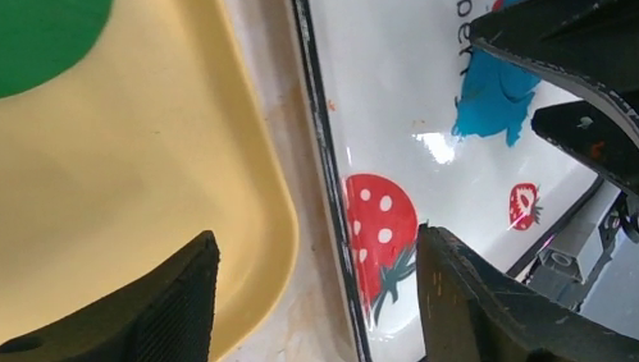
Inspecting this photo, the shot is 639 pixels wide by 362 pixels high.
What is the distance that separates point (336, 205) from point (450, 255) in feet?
0.290

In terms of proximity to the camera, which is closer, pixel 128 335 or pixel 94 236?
pixel 128 335

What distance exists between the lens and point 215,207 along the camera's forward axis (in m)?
0.185

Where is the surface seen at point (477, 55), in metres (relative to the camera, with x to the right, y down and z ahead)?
(0.074, -0.059, 0.258)

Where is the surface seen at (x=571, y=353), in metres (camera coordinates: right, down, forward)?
(0.032, 0.022, 0.069)

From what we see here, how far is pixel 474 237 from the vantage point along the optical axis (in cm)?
31.4

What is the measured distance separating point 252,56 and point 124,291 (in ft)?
0.322

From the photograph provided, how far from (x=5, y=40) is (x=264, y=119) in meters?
0.075

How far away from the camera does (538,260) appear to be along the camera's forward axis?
0.398 meters

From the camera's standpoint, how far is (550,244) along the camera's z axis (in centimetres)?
38.0

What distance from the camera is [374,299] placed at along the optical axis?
26.3cm

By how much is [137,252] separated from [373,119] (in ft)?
0.346

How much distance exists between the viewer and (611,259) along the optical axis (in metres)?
0.489

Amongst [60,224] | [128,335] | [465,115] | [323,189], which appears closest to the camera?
[128,335]

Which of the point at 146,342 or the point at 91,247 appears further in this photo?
the point at 91,247

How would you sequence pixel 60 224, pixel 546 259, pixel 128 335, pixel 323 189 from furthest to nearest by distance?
pixel 546 259, pixel 323 189, pixel 60 224, pixel 128 335

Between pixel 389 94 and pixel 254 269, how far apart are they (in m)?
0.089

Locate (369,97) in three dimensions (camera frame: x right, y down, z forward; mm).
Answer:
(20, -33, 219)

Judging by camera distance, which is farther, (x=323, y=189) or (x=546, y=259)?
(x=546, y=259)

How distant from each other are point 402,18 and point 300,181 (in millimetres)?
76

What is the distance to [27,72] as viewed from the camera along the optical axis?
0.130 m

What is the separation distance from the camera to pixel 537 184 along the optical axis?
35.0 cm

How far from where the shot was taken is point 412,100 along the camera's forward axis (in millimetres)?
238
